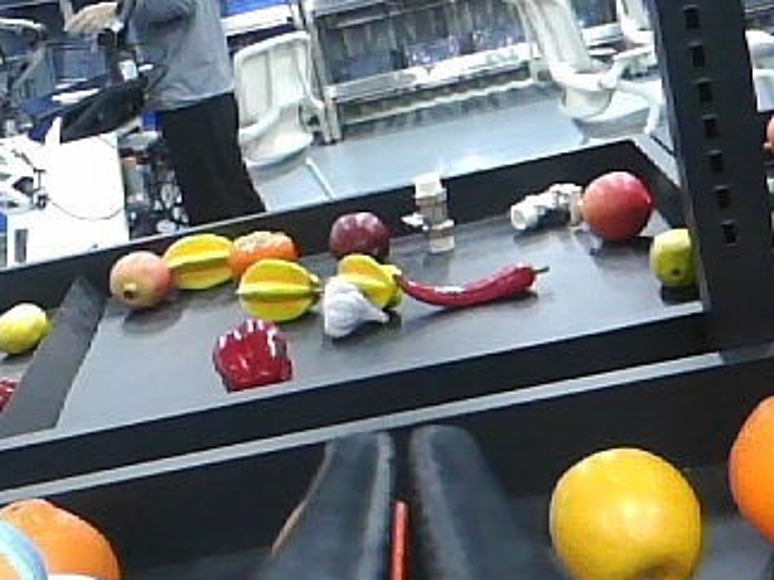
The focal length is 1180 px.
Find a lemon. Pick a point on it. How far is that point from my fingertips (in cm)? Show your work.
Where the fingertips would meet: pixel (396, 518), depth ≈ 12.0 cm
Lemon: pixel (627, 528), depth ≈ 65.3 cm
Forward = object depth - fingertip depth = 65.3 - 12.0 = 53.3 cm
Right of the fingertips ≈ 12.7 cm
Down from the fingertips ≈ 13.8 cm
Straight-line distance = √(forward² + right² + down²) = √(53.3² + 12.7² + 13.8²) = 56.5 cm
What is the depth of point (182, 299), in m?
1.747
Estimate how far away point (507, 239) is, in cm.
159.0
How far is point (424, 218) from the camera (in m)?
1.570
